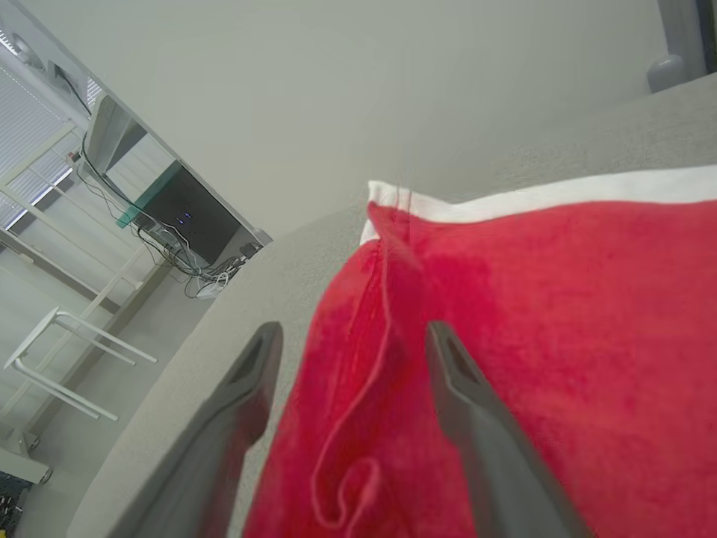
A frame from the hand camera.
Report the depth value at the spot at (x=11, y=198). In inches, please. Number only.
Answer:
84.6
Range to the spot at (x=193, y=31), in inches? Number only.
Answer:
27.2
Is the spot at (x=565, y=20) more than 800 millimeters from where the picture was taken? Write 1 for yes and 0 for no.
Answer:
0
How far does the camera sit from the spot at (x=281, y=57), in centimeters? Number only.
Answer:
66.5
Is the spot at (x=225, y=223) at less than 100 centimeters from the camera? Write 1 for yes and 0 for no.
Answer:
0
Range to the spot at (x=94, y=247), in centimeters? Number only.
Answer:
243.1
